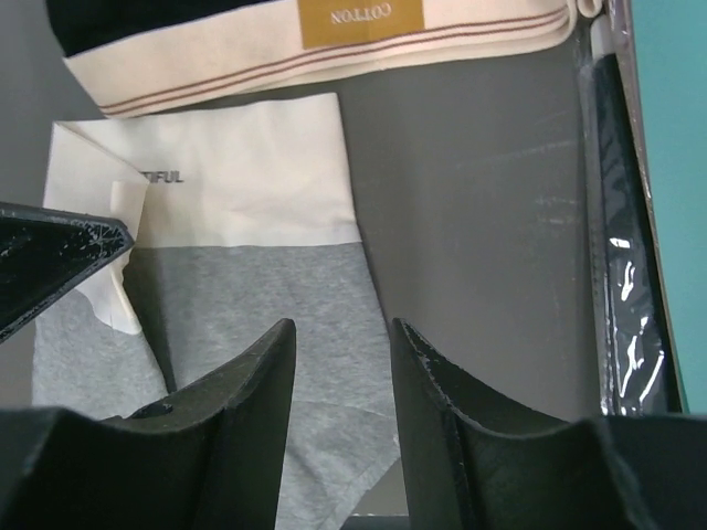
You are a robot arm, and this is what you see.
As far as I can tell, the spot at pixel x=579, y=46 is one hundred eighty-one millimetres from the camera.
The straight-line distance between the spot at pixel x=275, y=222 and the spot at pixel x=579, y=46 is one hundred fifty-eight millimetres.
Measured in 3D, the distance from the spot at pixel x=114, y=125 to the spot at pixel x=519, y=310 is two hundred thirty-four millimetres.
The z-distance from the camera to the spot at pixel x=189, y=377 is two hundred fifty millimetres.
Between the spot at pixel x=274, y=400 and the spot at pixel x=476, y=305, the object deeper in the scene is the spot at pixel x=476, y=305.
The spot at pixel x=189, y=377 and the spot at pixel x=274, y=400 are one hundred sixty-eight millimetres apart.
The range from the camera to the spot at pixel x=275, y=222 is two hundred twenty-three millimetres.
The estimated depth of the spot at pixel x=519, y=310 from the camera is two hundred two millimetres.
